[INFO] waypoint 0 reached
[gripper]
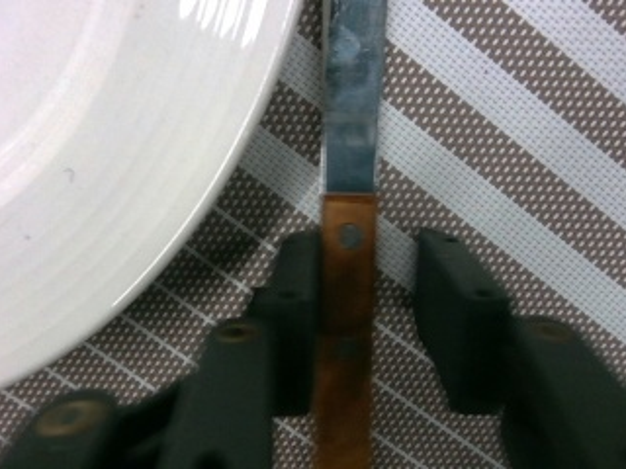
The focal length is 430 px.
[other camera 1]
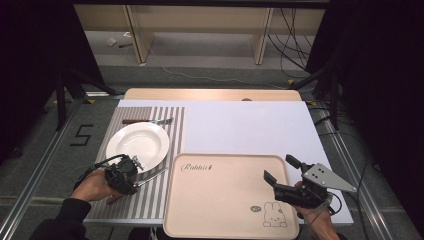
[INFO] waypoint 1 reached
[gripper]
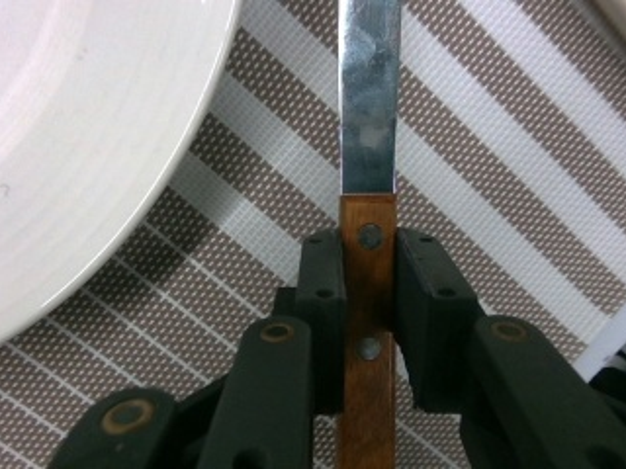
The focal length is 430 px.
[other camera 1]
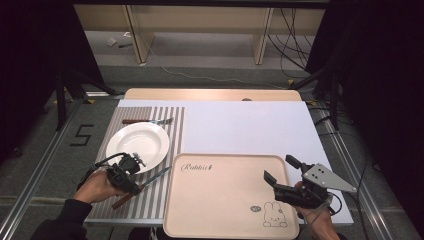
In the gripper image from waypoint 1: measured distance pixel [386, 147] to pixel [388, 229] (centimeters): 1.7
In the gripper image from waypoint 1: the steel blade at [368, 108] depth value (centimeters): 8.8
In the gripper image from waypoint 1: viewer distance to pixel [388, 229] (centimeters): 9.1
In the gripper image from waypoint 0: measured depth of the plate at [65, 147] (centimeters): 9.3
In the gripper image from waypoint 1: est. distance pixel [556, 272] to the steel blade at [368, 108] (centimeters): 8.9
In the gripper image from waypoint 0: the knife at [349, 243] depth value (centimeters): 9.1
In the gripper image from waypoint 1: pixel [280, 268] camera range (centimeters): 12.8
